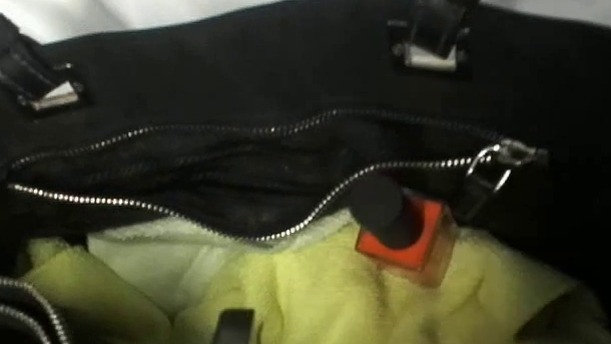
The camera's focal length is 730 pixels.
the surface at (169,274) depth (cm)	32.3
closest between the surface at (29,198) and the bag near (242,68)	bag near (242,68)
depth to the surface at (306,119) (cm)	25.7
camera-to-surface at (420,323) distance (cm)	27.7
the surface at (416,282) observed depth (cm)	27.8
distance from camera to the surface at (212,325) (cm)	30.9
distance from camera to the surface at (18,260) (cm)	31.3
